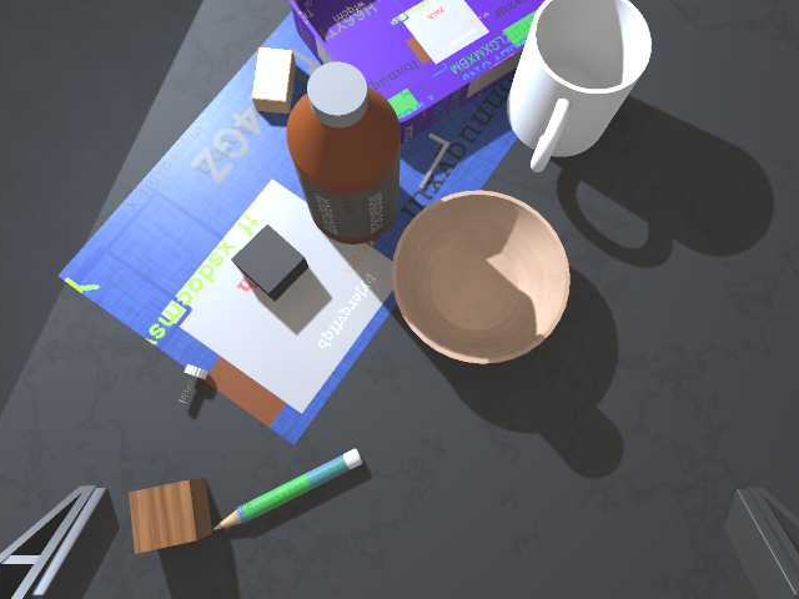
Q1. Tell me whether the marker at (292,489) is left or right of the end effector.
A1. Left

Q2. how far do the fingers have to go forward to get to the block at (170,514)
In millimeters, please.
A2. 203 mm

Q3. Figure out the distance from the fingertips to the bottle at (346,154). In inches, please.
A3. 10.8 in

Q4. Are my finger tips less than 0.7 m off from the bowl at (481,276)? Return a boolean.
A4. True

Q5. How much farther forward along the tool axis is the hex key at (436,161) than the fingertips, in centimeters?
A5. 39.9 cm

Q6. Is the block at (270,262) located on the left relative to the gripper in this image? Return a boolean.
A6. True

